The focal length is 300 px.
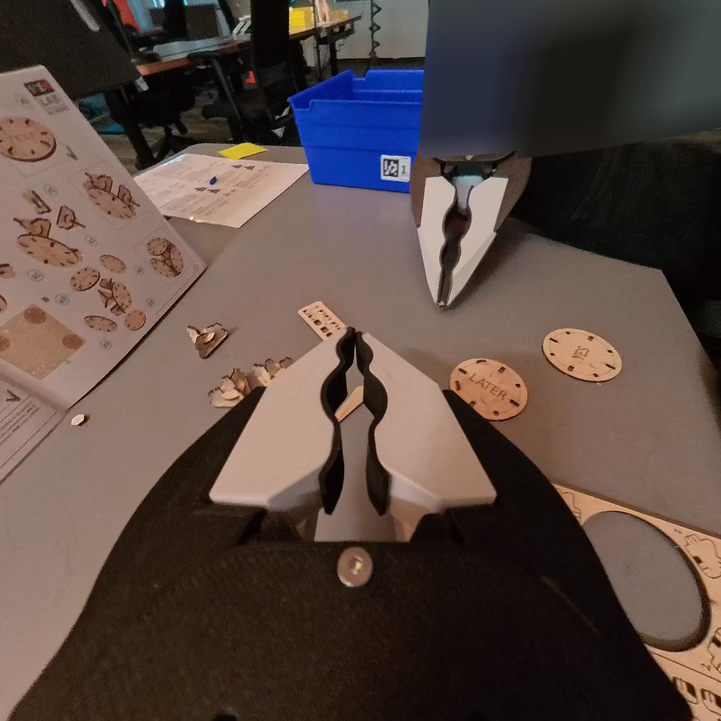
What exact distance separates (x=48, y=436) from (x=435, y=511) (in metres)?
0.28

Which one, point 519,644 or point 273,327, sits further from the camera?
point 273,327

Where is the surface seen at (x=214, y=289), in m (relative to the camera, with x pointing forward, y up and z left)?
(0.309, 0.073, 0.149)

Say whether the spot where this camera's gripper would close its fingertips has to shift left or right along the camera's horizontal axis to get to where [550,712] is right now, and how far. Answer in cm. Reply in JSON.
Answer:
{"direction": "right", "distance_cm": 2.3}

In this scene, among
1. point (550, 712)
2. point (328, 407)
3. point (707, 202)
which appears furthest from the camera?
point (707, 202)

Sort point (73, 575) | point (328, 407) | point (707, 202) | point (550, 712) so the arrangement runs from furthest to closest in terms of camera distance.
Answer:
1. point (707, 202)
2. point (73, 575)
3. point (328, 407)
4. point (550, 712)

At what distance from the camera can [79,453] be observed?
0.662ft

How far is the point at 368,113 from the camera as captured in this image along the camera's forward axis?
0.36 m

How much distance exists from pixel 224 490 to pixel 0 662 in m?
0.19

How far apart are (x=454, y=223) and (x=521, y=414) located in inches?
7.59

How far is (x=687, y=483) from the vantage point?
0.561 feet

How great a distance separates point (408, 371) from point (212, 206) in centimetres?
45.6

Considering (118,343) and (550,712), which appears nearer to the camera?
(550,712)

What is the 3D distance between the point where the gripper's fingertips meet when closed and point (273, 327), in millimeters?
141

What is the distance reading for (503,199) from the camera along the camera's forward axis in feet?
0.76

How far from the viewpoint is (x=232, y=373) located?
8.54 inches

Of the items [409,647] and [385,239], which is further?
[385,239]

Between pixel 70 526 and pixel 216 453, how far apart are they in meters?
0.18

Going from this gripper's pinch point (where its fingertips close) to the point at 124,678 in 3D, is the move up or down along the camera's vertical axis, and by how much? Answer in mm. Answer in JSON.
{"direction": "down", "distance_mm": 56}

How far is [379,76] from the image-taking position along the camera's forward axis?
1.615ft

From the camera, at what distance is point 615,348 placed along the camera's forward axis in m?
0.23

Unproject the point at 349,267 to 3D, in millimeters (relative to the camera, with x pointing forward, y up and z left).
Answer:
(321, 98, 12)

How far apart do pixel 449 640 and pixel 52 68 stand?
411mm

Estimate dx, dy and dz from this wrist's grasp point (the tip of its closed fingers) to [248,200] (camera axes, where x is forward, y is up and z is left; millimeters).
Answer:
(287, 218, 163)

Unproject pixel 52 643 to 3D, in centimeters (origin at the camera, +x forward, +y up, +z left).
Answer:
(14.1, -13.2, 14.3)

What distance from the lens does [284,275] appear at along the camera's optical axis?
319mm

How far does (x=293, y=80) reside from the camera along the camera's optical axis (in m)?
2.05
